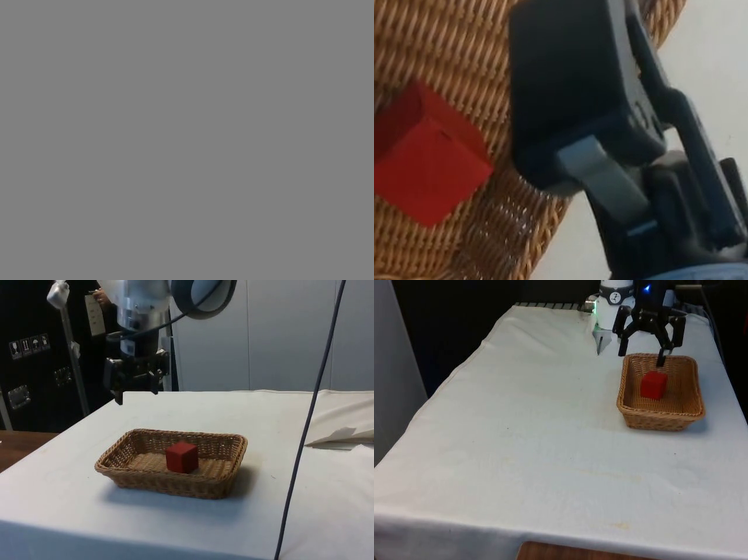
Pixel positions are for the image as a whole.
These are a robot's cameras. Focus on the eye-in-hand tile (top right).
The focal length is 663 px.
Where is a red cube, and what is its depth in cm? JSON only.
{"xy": [423, 154], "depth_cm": 34.3}
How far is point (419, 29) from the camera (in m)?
0.359
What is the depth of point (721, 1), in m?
0.413
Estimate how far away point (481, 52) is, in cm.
37.4
